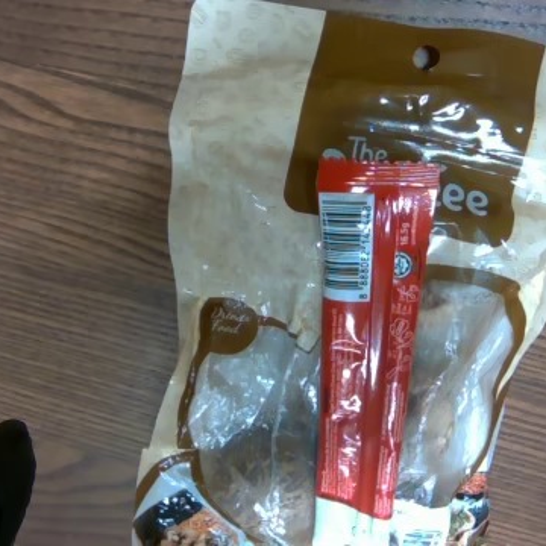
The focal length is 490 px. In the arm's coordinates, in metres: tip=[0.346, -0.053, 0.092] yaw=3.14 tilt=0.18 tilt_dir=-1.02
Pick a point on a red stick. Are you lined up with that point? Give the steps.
Red stick: at (361, 349)
Spot straight below the gripper: (302, 312)
Gap right in the image ≈ 0.019 m
Gap up in the image ≈ -0.008 m
Image right, in the arm's axes = (cos(yaw), sin(yaw)) = (cos(3.14), sin(3.14)) = (-1.000, 0.002)
Image up, in the arm's axes = (-sin(yaw), cos(yaw)) = (-0.002, -1.000)
Move = gap right * image right + gap up * image up = 0.019 * (-1.000, 0.002) + (-0.008) * (-0.002, -1.000) = (-0.019, 0.008) m
Target = tip + move = (0.346, -0.053) + (-0.019, 0.008) = (0.327, -0.045) m
Length of the move = sqrt((-0.019)^2 + 0.008^2) = 0.021 m
Lined up (within 0.02 m)? 0.021 >= 0.02, so no
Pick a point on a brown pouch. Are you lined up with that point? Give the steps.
Brown pouch: at (251, 152)
Spot straight below the gripper: (302, 312)
Gap right in the image ≈ -0.017 m
Gap up in the image ≈ 0.051 m
Image right, in the arm's axes = (cos(yaw), sin(yaw)) = (cos(3.14), sin(3.14)) = (-1.000, 0.002)
Image up, in the arm's axes = (-sin(yaw), cos(yaw)) = (-0.002, -1.000)
Move = gap right * image right + gap up * image up = -0.017 * (-1.000, 0.002) + 0.051 * (-0.002, -1.000) = (0.017, -0.051) m
Target = tip + move = (0.346, -0.053) + (0.017, -0.051) = (0.363, -0.104) m
Length of the move = sqrt(0.017^2 + (-0.051)^2) = 0.054 m
Lined up (within 0.02 m)? 0.054 >= 0.02, so no
